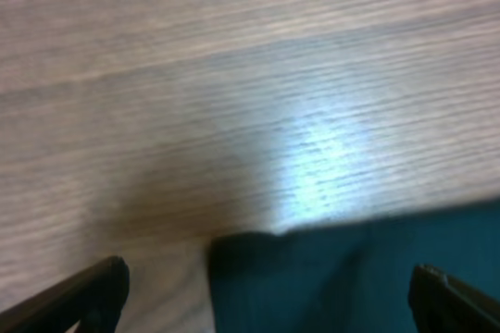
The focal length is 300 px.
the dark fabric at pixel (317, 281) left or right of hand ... right
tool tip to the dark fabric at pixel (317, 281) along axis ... 3.2 centimetres
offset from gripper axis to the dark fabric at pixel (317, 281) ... right by 2.2 centimetres, down by 3.7 centimetres
